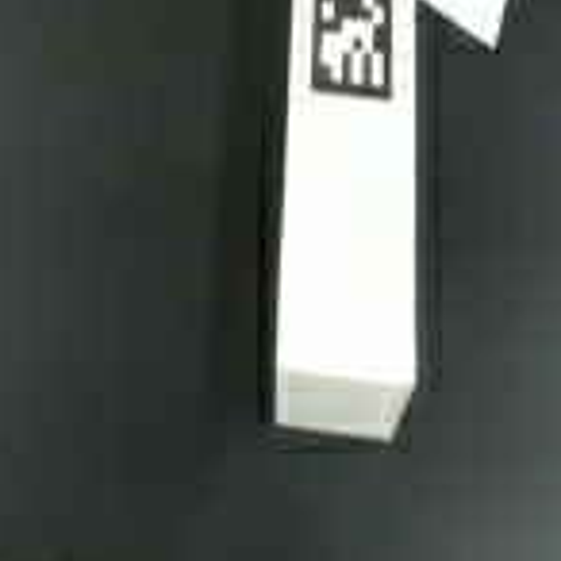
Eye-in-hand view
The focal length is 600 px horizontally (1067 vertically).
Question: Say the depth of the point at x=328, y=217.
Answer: 13.7 cm

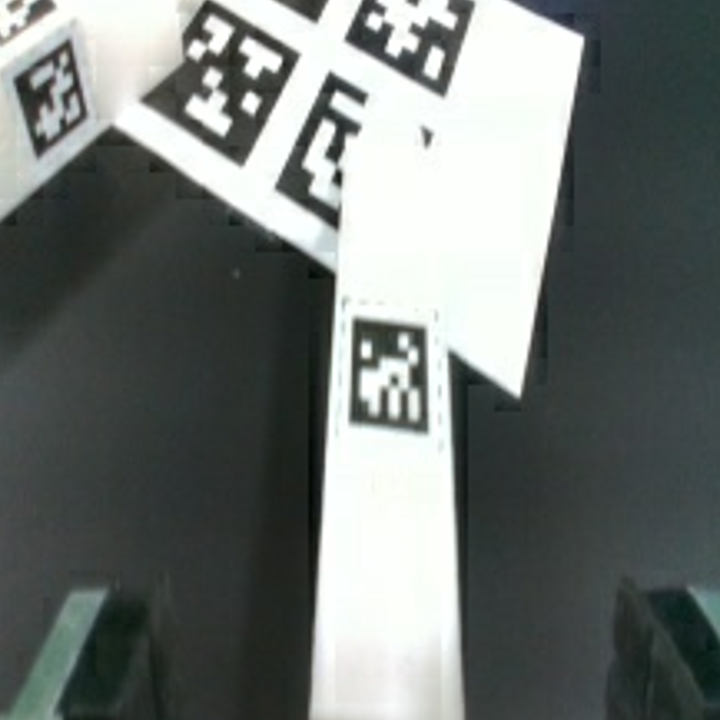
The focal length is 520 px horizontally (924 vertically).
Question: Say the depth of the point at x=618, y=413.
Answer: 16.9 cm

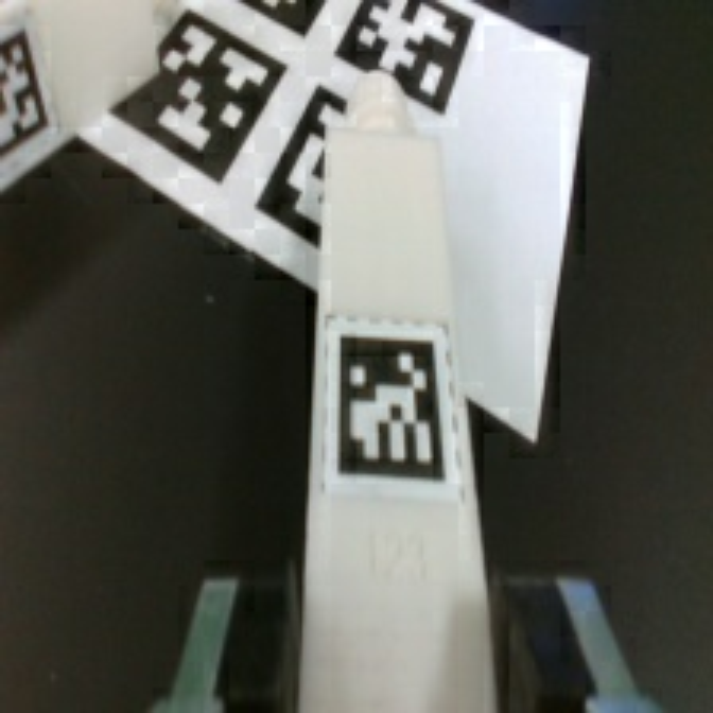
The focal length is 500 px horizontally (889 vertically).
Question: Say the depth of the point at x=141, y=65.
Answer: 18.5 cm

